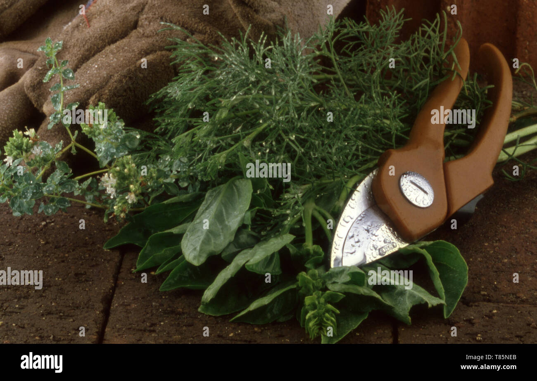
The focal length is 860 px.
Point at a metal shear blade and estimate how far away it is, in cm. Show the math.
Pixel: (363, 230)
Opposite edges: (357, 265), (375, 169)
Span in the image = sqrt((375 - 357)^2 + (265 - 169)^2) = 98 px
Physical span ≈ 6.6 cm
Distance = focal length * physical span / span in the image = 860 * 6.6 / 98 = 57.9 cm
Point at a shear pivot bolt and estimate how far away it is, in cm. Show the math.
Pixel: (417, 189)
Opposite edges: (402, 173), (430, 205)
Span in the image = sqrt((430 - 402)^2 + (205 - 173)^2) = 43 px
Physical span ≈ 2.9 cm
Distance = focal length * physical span / span in the image = 860 * 2.9 / 43 = 58.0 cm
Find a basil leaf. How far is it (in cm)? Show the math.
Pixel: (218, 220)
Opposite edges: (188, 261), (245, 180)
Span in the image = sqrt((245 - 188)^2 + (261 - 180)^2) = 99 px
Physical span ≈ 6.9 cm
Distance = focal length * physical span / span in the image = 860 * 6.9 / 99 = 59.9 cm
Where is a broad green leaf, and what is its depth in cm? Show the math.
Pixel: (152, 223)
Opposite edges: (104, 246), (198, 203)
Span in the image = sqrt((198 - 104)^2 + (246 - 203)^2) = 103 px
Physical span ≈ 7.7 cm
Distance = focal length * physical span / span in the image = 860 * 7.7 / 103 = 64.3 cm
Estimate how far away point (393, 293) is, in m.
0.563
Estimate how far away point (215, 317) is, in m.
0.569
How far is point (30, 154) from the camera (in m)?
0.649
